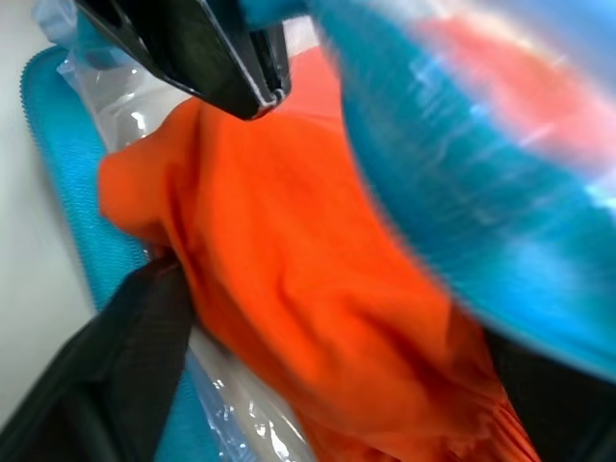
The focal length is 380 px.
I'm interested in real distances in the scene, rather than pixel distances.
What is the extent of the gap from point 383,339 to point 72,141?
0.095 metres

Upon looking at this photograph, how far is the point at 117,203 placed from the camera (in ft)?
0.292

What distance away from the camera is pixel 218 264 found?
0.080 m

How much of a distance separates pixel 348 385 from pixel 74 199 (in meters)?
0.078

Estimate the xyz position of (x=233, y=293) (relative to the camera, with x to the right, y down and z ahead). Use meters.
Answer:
(-0.015, 0.013, 0.079)

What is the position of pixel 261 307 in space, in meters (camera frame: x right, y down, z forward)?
(-0.009, 0.016, 0.079)

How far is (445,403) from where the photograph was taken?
0.084 meters

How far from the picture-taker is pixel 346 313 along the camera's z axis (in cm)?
8.3

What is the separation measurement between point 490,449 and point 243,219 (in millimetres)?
77

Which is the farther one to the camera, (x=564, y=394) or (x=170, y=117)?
(x=170, y=117)

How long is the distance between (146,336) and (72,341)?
0.011m

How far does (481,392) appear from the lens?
0.275 ft

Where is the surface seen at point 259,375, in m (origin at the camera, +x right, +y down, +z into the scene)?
(-0.010, 0.033, 0.084)

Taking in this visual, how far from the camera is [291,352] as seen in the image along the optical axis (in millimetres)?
78

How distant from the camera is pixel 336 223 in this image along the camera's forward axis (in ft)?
0.303

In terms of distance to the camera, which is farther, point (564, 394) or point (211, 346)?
point (211, 346)

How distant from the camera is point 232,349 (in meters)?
0.085

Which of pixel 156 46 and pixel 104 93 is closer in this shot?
pixel 156 46

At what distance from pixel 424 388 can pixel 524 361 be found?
0.021 metres

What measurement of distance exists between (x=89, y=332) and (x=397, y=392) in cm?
6.1

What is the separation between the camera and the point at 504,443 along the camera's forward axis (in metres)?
0.085
